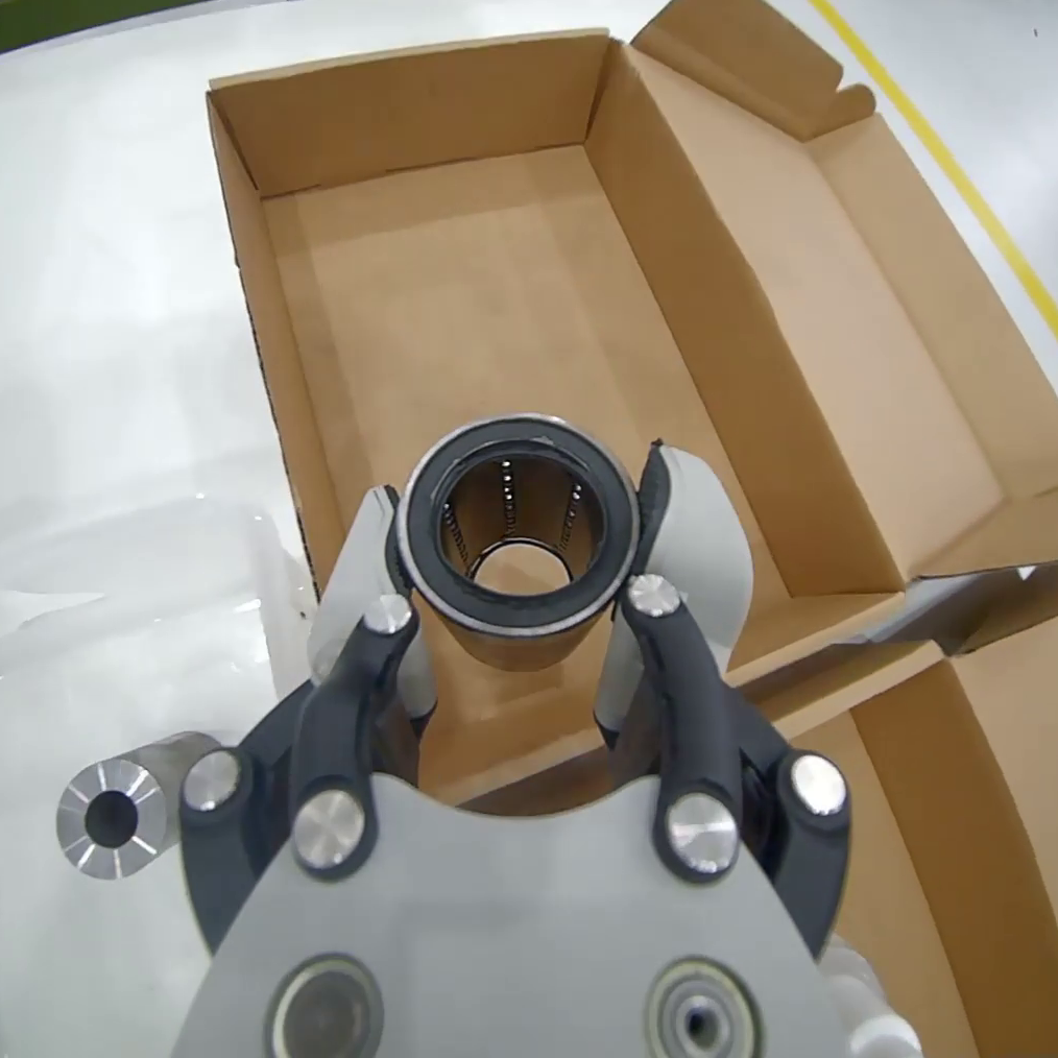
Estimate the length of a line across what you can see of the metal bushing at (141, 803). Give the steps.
Physical size ≈ 3.5 cm
Opposite edges: (124, 753), (159, 854)
Apparent size = √((159 − 124)² + (854 − 753)²) = 107 px
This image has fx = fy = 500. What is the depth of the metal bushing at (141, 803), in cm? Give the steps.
Distance = focal length × physical size / apparent size = 500 × 3.5 / 107 = 16.4 cm
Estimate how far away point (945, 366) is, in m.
0.321
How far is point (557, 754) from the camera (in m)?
0.161
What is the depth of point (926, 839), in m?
0.212
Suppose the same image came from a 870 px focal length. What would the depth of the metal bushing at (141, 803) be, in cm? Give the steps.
Distance = focal length × physical size / apparent size = 870 × 3.5 / 107 = 28.5 cm
